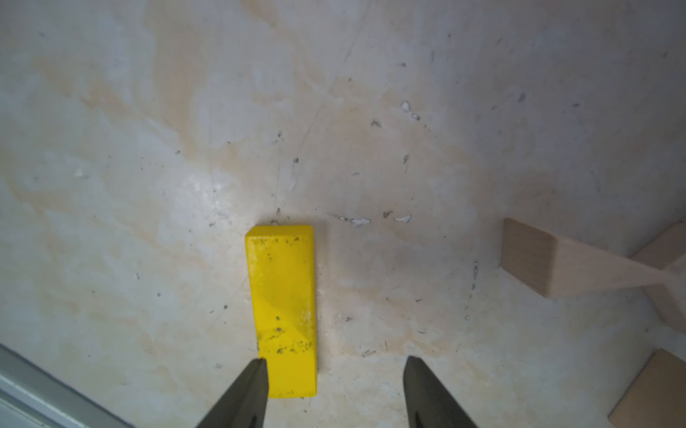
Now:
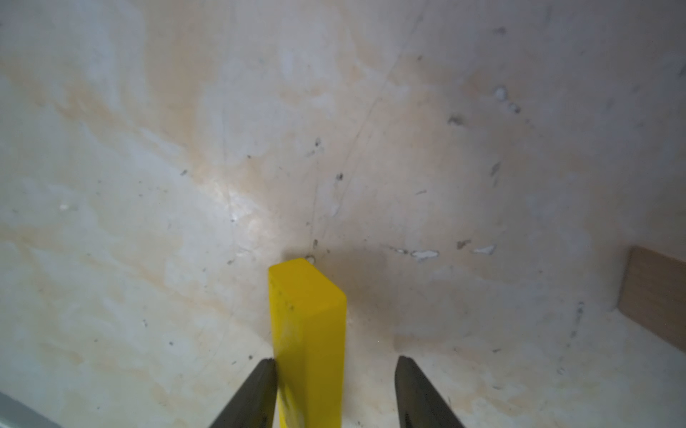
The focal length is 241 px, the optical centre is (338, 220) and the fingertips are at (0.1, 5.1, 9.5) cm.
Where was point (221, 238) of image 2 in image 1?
[205, 205]
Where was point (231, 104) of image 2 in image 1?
[216, 103]
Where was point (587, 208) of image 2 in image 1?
[471, 189]
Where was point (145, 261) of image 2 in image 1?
[141, 223]
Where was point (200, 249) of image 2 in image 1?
[187, 213]
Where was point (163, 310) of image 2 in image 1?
[154, 265]
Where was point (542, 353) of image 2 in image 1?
[452, 302]
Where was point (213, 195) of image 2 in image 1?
[199, 170]
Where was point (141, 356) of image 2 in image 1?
[132, 306]
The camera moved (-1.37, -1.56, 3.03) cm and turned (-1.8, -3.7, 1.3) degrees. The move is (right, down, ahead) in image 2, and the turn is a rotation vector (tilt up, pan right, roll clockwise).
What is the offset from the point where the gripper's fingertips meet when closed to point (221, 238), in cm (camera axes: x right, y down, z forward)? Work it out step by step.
Same point in image 1: (205, 205)
Lens distortion: small
With the camera's turn undone = (205, 205) rotated by (1.8, 3.7, -1.3) degrees = (224, 201)
Parallax in y = 201 - 238 = -37 px
Pixels from centre = 201 - 220 = -19 px
Depth = (focal length * move down - pixels from centre * move ahead) / parallax = (241 * (-1.56) - (-19) * 3.03) / (-37) = (-375.96 - (-57.57)) / (-37) = -318.39 / (-37) = 8.6 cm
Right of the camera = (x - centre x) * depth / focal length = (221 - 338) * 8.6 / 241 = -4.2 cm
Down from the camera = (y - centre y) * depth / focal length = (238 - 220) * 8.6 / 241 = 0.6 cm
From the fingertips = (right, down, depth) - fingertips = (-4.2, 0.6, 8.6) - (0.1, 5.1, 9.5) = (-4.3, -4.5, -0.9) cm
Would closing now pinch that exact spot? no
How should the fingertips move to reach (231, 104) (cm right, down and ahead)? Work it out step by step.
Same point in image 1: (216, 103)
Lens distortion: small
With the camera's turn undone = (216, 103) rotated by (1.8, 3.7, -1.3) degrees = (231, 100)
Parallax in y = 100 - 104 = -4 px, too small to triangulate
Depth by eye: about 7.6 cm
Right of the camera: about -3.4 cm
Down from the camera: about -3.4 cm
From the fingertips = (right, down, depth) - fingertips = (-3.4, -3.4, 7.6) - (0.1, 5.1, 9.5) = (-3.5, -8.5, -1.9) cm
Would closing now pinch that exact spot? no
